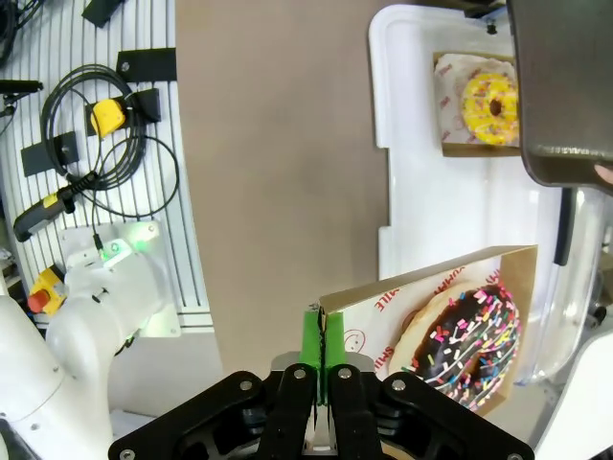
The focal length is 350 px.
- Distance, the surface at (203, 174) to the sprinkled chocolate donut near (465, 335)? Round it.
- 0.36 m
- What depth does the camera see the sprinkled chocolate donut near (465, 335) at? Round it.
- 0.16 m
- From the camera, how far is the surface at (203, 174)? Round it.
- 0.43 m
- Nearer to camera: the surface at (86, 195), or the surface at (523, 25)?
- the surface at (523, 25)
